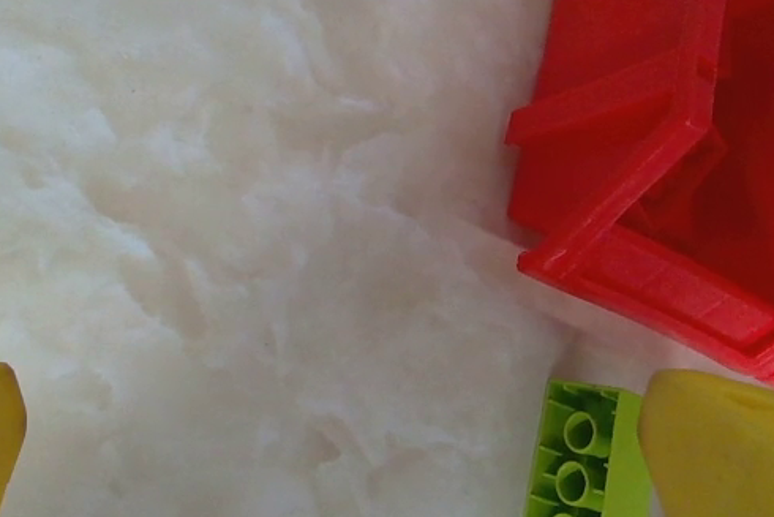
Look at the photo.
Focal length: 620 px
After mirroring the image top-to-bottom, on which side of the gripper, right or left, would the green brick @ (591, 489) sit?
a) right b) left
Answer:
a
Suppose the green brick @ (591, 489) gets flicked horizontally so it leaves the picture as soon as possible. Does it go right or left?
a) left b) right
Answer:
b
